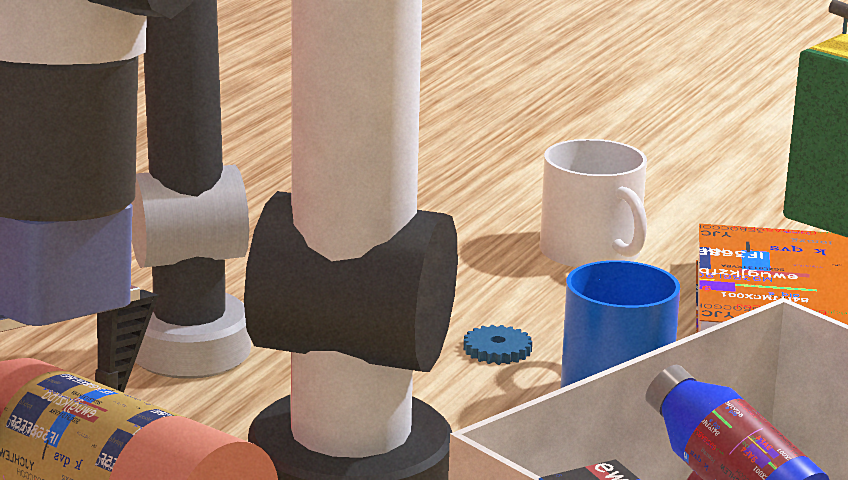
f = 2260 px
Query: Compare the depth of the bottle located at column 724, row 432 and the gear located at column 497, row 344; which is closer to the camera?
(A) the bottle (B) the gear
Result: A
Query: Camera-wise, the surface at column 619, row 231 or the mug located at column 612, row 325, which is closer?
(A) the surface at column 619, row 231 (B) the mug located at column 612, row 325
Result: B
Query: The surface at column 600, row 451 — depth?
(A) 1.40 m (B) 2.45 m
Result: A
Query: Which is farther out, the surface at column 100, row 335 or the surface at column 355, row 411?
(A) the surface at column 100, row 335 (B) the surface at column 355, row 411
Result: B
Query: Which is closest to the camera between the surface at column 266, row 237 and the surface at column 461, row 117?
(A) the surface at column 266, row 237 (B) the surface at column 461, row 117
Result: A
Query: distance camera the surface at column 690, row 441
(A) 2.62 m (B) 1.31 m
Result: B
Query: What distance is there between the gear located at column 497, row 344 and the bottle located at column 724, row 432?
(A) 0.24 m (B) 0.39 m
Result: B
